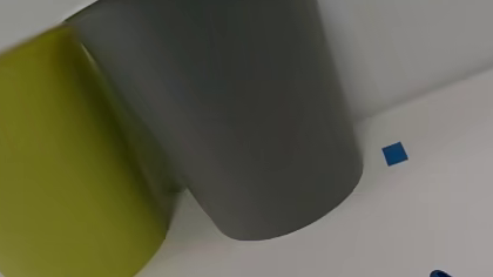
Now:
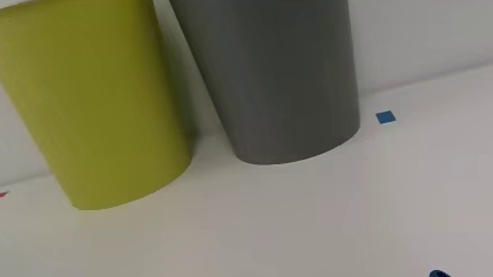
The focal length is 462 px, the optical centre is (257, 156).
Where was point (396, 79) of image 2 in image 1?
[406, 90]
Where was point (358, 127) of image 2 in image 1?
[361, 172]
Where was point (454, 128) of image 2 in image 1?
[486, 170]
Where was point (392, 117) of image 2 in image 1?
[403, 154]
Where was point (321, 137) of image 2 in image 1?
[313, 199]
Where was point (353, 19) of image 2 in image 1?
[342, 28]
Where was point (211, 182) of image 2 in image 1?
[186, 268]
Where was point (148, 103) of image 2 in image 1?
[95, 183]
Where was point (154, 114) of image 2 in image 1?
[106, 193]
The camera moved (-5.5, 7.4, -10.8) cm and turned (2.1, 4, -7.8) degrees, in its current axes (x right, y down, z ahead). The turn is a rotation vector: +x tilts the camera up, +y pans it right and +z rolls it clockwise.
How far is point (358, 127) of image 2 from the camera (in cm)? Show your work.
In image 1: (361, 172)
Lens distortion: small
Corrected for the turn = (361, 172) rotated by (-2.1, -4, 7.8) degrees = (324, 200)
Shift in y = 200 - 127 = 73 px
Pixels from centre = 200 - 156 = 44 px
Depth = (focal length * move down - pixels from centre * move ahead) / shift = (462 * 7.4 - 44 * (-10.8)) / 73 = (3418.8 - (-475.2)) / 73 = 3894 / 73 = 53.3 cm
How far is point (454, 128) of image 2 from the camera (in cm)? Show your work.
In image 1: (486, 170)
Lens distortion: small
Corrected for the turn = (486, 170) rotated by (-2.1, -4, 7.8) degrees = (443, 214)
Shift in y = 214 - 128 = 86 px
Pixels from centre = 214 - 156 = 58 px
Depth = (focal length * move down - pixels from centre * move ahead) / shift = (462 * 7.4 - 58 * (-10.8)) / 86 = (3418.8 - (-626.4)) / 86 = 4045.2 / 86 = 47.0 cm
